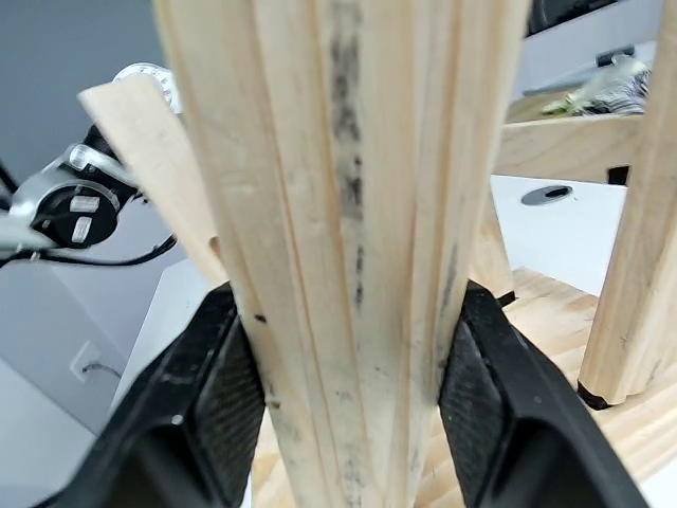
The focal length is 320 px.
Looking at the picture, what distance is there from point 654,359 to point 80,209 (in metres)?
0.402

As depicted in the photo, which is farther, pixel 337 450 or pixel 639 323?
pixel 639 323

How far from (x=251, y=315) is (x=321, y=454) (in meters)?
0.047

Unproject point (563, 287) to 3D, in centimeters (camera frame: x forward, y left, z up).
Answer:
(24.2, -16.3, -1.7)

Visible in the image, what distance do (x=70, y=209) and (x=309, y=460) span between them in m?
0.304

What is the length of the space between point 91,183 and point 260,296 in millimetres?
300

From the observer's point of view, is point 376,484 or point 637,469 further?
point 637,469

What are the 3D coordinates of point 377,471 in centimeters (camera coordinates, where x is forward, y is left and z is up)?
(8.7, -0.8, -5.6)

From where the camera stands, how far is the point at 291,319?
6.3cm

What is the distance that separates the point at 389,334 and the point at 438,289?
13 millimetres

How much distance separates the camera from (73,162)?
0.268 metres

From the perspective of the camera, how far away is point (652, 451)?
5.46 inches

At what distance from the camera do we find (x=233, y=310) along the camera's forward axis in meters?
0.067

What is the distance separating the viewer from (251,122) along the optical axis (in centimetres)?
5.2

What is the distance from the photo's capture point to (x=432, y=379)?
7.3 cm

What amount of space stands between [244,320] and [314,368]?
0.060 feet

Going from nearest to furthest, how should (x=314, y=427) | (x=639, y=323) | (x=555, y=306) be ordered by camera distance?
(x=314, y=427) < (x=639, y=323) < (x=555, y=306)

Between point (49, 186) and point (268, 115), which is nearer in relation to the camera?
point (268, 115)

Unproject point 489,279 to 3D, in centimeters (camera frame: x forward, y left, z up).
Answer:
(24.9, -11.1, -1.2)

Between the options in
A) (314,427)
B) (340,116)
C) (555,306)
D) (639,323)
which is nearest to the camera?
(340,116)

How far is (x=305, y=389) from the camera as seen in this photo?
0.073 metres

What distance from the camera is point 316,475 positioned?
9.0 centimetres

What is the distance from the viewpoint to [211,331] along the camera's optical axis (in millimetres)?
62
